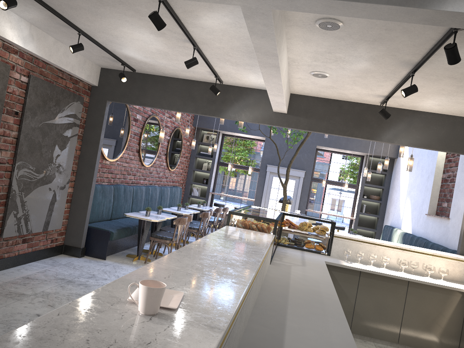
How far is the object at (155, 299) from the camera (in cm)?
141.6
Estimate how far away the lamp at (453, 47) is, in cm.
288.8
